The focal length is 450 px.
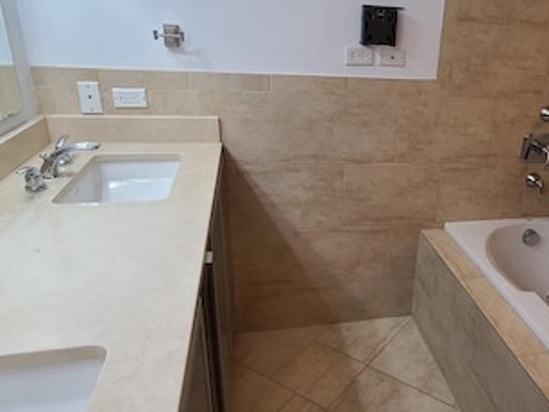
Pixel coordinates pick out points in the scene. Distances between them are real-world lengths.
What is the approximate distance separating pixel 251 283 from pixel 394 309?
74 cm

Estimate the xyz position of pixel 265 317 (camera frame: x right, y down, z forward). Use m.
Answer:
(-0.01, 0.54, 2.30)

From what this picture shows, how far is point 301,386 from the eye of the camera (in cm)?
195

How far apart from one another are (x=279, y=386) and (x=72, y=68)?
1.46m

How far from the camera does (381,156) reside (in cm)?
198

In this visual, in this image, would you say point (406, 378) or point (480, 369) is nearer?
point (480, 369)

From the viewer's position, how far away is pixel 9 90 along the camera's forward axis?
1.74 meters

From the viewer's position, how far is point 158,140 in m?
1.96

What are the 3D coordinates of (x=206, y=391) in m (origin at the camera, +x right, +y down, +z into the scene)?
(-0.14, 0.44, 1.16)

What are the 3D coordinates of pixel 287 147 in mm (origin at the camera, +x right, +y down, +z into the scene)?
(78, -251, 1971)

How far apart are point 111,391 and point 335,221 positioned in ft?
4.85

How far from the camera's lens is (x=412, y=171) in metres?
2.00

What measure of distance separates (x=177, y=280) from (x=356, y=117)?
118 centimetres

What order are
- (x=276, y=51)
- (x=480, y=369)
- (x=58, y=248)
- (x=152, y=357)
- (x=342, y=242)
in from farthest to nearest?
(x=342, y=242) > (x=276, y=51) > (x=480, y=369) > (x=58, y=248) > (x=152, y=357)

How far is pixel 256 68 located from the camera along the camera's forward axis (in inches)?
73.1

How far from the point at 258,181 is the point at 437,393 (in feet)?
3.88

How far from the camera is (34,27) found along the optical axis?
1812 millimetres

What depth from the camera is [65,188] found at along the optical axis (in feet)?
5.06

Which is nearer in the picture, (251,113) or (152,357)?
(152,357)

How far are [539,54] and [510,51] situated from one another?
0.14 m

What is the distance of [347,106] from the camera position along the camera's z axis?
1.90 m

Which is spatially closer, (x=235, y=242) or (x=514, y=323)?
(x=514, y=323)

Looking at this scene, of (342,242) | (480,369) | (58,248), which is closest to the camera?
(58,248)
